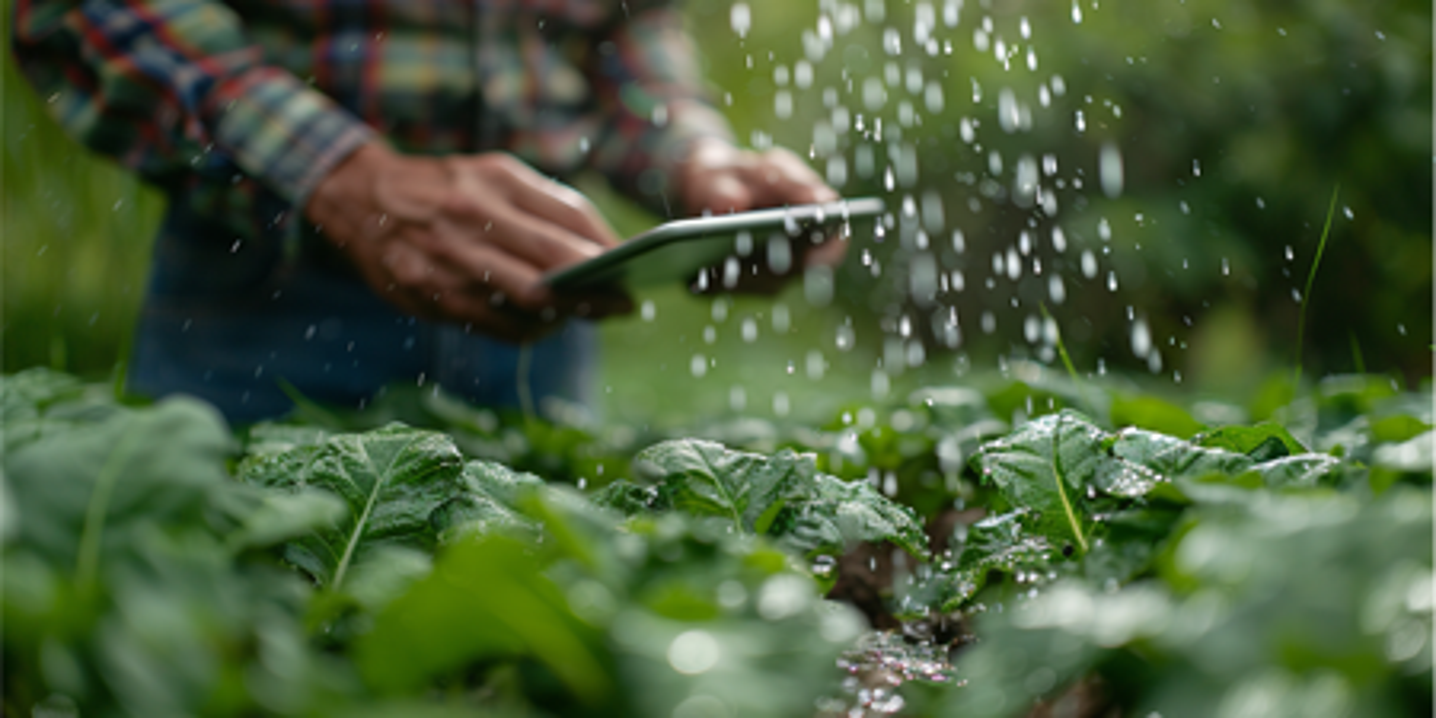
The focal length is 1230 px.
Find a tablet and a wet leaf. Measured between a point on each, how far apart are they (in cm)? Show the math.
Tablet: pixel (710, 244), depth ≈ 79.3 cm
Wet leaf: pixel (368, 496), depth ≈ 54.3 cm
Gap in the image plane ≈ 20.1 cm
Depth gap = 79.3 - 54.3 = 25.0 cm
Straight-line distance = √(gap in the image plane² + depth gap²) = √(20.1² + 25.0²) = 32.1 cm
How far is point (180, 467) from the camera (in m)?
0.422
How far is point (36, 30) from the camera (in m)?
1.060
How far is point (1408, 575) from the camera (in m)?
0.369
